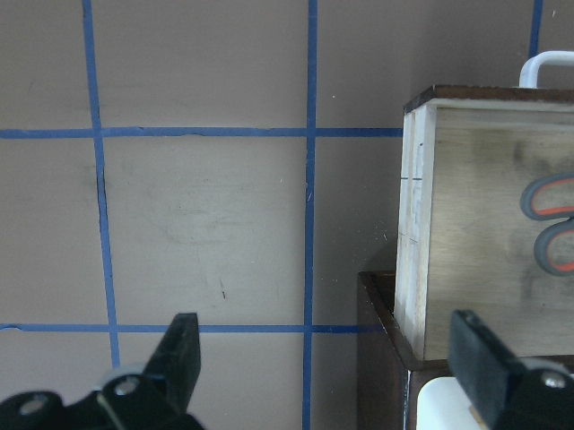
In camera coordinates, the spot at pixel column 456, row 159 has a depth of 36.5cm.
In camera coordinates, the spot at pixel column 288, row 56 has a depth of 45.6cm.
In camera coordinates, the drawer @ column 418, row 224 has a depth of 32.5cm.
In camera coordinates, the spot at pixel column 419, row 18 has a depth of 44.9cm.
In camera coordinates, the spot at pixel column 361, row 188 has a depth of 48.3cm.
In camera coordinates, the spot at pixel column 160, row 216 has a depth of 48.9cm.
